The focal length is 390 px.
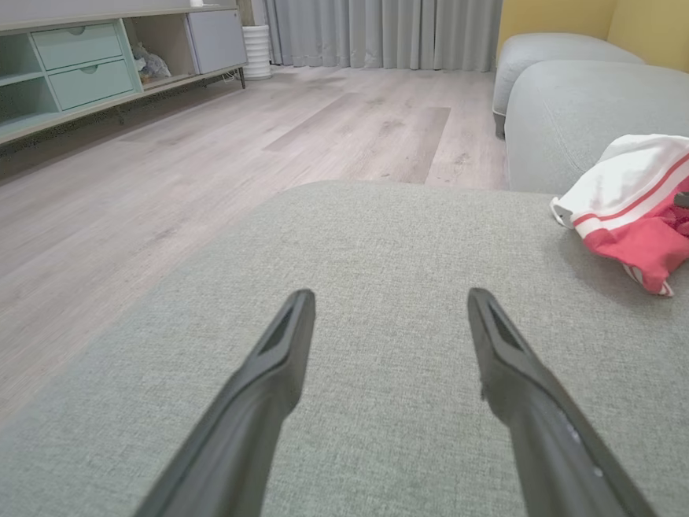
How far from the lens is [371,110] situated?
85.26 inches

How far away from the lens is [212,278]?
29.8 cm

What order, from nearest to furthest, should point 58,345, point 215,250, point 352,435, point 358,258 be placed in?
point 352,435 → point 358,258 → point 215,250 → point 58,345

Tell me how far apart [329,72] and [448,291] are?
344.9cm

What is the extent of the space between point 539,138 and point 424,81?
2.37 metres

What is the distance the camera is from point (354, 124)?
6.344ft

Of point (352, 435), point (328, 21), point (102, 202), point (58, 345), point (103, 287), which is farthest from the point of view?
point (328, 21)

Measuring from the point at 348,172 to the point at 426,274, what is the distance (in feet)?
3.96

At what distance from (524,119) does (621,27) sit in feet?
5.22

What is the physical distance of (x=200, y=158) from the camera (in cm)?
162.9

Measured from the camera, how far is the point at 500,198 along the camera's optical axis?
1.214 feet

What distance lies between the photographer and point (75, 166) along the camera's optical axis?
1649 mm

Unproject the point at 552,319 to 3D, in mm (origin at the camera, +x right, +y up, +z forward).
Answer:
(120, -35, 208)

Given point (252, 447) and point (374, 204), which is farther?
point (374, 204)

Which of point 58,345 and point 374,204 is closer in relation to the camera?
point 374,204

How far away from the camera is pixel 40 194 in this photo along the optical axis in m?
1.42

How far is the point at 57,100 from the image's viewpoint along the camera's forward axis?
1.63 m

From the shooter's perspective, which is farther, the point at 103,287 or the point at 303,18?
the point at 303,18

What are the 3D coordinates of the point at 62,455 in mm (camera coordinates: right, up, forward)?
(-134, -93, 188)

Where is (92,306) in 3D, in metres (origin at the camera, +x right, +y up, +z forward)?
(-0.538, -0.104, 0.873)

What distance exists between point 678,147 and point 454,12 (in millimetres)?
3456

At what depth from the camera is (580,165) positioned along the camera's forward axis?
53.3 cm

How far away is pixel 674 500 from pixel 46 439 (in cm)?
28.5
